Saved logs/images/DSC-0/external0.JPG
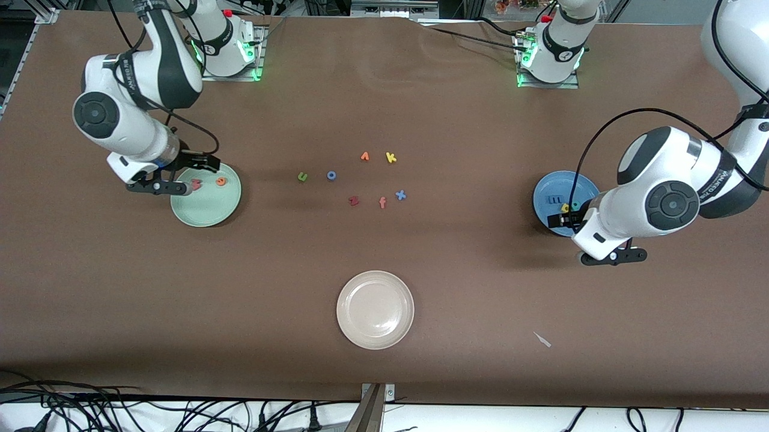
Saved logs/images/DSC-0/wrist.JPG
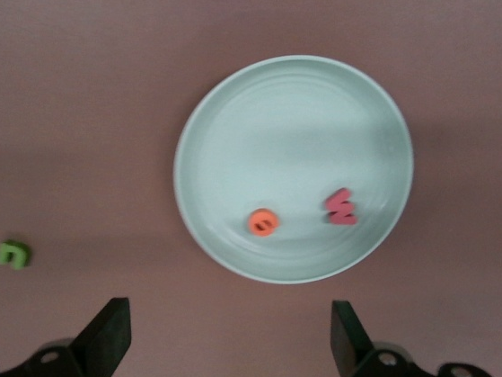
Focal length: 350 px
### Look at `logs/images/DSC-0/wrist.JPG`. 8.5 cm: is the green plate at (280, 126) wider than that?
yes

